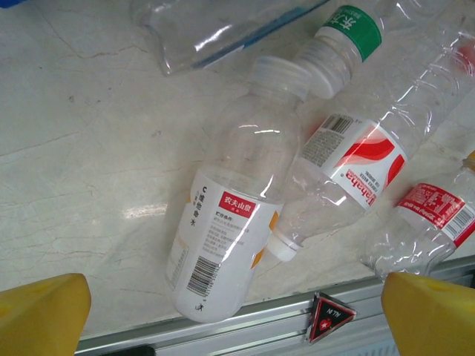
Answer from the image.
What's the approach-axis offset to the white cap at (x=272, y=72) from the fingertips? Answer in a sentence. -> The fingertips would draw level with the white cap at (x=272, y=72) after a forward move of 0.125 meters.
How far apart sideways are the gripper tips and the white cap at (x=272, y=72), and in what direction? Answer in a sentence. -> To be in line with the white cap at (x=272, y=72), the fingertips should slide 0.024 meters to the right.
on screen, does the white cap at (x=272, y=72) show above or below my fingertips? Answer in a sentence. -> The white cap at (x=272, y=72) appears above the fingertips in the shot.
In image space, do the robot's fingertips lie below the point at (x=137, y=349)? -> No.
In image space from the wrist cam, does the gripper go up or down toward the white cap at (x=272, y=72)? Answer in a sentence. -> For pointing at the white cap at (x=272, y=72), the required shift in the wrist image is up.
